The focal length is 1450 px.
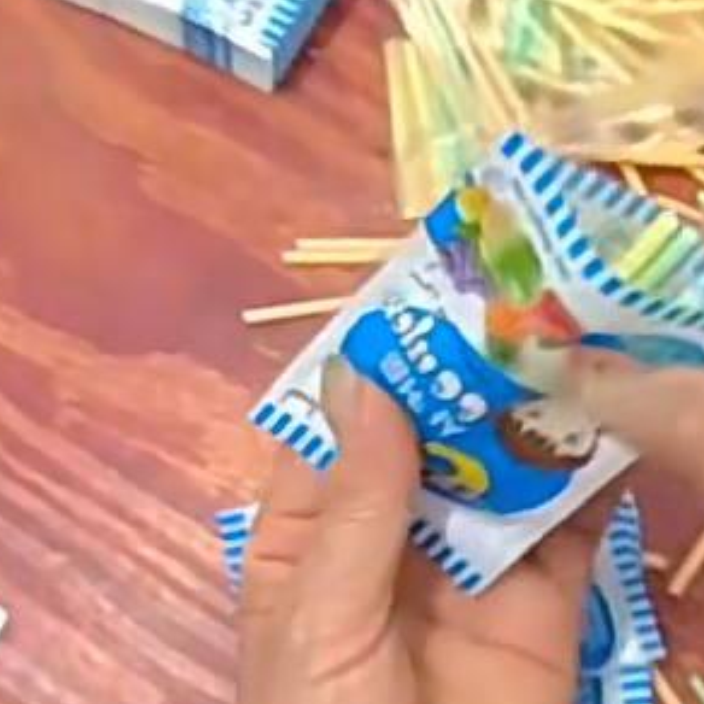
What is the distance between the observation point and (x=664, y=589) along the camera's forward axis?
392 mm

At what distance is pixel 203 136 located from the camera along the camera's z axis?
0.450 metres

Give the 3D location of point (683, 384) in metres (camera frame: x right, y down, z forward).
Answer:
(0.056, 0.006, 0.242)

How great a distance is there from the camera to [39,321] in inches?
16.96

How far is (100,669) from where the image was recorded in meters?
0.391

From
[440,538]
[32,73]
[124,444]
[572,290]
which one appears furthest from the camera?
[32,73]

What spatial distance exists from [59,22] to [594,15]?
168mm

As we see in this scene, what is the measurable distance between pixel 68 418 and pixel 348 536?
0.149 m

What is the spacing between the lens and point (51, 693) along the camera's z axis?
0.390 m

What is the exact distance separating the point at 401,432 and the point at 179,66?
8.05 inches

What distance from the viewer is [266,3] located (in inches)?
17.38

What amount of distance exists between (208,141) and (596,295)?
22.5 cm

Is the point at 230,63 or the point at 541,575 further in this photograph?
the point at 230,63

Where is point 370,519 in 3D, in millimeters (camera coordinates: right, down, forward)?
(4, 35, 297)

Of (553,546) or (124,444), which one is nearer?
(553,546)

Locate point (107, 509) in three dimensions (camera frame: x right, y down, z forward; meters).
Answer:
(-0.069, 0.045, 0.409)

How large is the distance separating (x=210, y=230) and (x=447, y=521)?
0.153 metres

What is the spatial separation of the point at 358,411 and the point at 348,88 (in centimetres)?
19.1

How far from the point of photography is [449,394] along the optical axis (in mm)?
287

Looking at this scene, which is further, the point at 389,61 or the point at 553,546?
the point at 389,61

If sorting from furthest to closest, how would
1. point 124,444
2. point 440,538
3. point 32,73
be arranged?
point 32,73, point 124,444, point 440,538

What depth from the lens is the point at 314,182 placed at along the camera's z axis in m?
0.444

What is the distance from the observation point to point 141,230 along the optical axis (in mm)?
440
